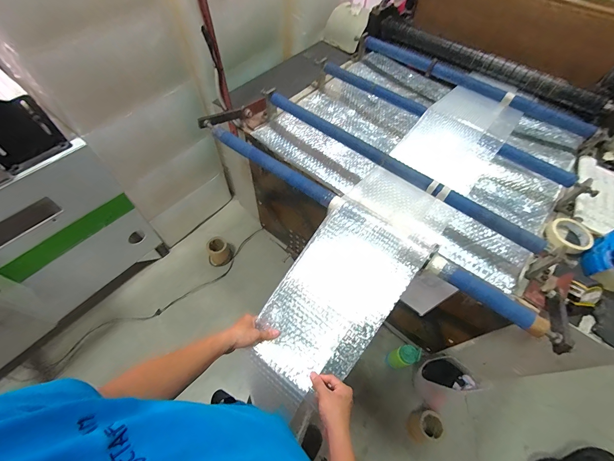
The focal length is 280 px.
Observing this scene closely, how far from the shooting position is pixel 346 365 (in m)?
0.554

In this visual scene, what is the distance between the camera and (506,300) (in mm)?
529

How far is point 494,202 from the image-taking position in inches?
30.73

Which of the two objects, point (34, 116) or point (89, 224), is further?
point (89, 224)

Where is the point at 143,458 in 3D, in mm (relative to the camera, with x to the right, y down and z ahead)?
(-119, 166, 204)

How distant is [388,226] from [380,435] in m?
0.968

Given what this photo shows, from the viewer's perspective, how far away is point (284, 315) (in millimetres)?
610

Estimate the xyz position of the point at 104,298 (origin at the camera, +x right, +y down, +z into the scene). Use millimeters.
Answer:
(-974, 329, 1344)

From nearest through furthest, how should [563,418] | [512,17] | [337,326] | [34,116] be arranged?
[337,326]
[34,116]
[512,17]
[563,418]

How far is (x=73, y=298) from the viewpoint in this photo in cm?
119.0

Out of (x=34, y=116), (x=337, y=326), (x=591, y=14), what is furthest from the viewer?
(x=591, y=14)

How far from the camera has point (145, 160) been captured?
1117 mm

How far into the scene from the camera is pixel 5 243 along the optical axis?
886 mm

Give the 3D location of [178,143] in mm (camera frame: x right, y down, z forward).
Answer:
(-546, -369, 1182)

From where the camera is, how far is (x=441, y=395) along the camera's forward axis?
1103mm

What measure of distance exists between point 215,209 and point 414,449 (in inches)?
57.75

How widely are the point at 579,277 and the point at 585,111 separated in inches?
24.41

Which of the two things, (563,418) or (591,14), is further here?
(563,418)

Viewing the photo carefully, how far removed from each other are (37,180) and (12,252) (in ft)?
0.892

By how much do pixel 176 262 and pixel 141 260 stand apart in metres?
0.160

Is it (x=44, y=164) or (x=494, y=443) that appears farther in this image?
(x=494, y=443)

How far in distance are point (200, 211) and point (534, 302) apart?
1.488 metres

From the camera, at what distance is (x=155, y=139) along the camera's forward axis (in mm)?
1098
